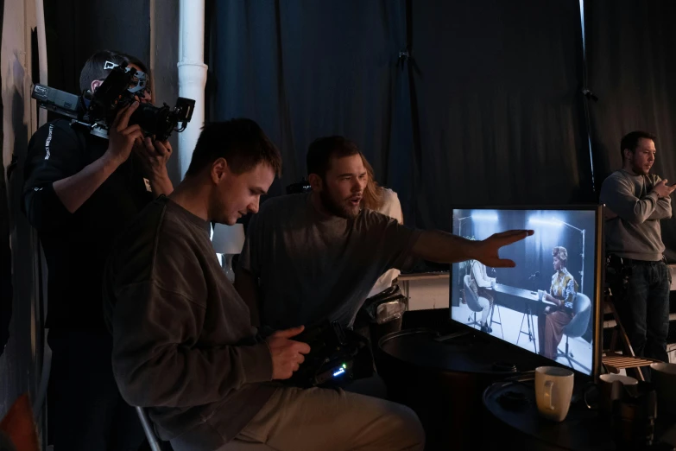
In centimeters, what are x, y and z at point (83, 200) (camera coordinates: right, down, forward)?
(-68, -7, 138)

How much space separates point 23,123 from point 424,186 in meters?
2.19

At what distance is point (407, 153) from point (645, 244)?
1628 mm

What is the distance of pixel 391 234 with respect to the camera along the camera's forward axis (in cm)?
177

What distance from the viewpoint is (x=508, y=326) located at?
1615 mm

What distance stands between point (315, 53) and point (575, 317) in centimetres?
216

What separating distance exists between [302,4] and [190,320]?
2375 mm

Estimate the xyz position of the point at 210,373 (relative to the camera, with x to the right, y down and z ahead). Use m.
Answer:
(-0.25, 0.29, 1.03)

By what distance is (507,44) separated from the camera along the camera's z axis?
3.40 m

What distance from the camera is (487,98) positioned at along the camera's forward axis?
11.0 ft

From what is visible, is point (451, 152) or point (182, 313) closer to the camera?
point (182, 313)

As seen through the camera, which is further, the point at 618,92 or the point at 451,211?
the point at 618,92

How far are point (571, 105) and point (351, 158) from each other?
2461 mm

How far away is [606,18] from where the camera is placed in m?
3.71

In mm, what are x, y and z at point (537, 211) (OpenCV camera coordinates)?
(573, -41, 1481)

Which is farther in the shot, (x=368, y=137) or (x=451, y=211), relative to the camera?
(x=368, y=137)

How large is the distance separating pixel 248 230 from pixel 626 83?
3265mm

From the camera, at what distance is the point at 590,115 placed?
12.0 ft

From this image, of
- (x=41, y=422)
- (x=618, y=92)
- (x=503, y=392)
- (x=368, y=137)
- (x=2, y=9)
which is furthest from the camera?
(x=618, y=92)

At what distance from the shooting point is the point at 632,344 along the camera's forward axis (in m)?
3.21

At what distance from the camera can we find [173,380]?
98 cm

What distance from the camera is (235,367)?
1.06m

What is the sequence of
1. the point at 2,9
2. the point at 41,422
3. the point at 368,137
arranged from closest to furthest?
the point at 2,9 → the point at 41,422 → the point at 368,137
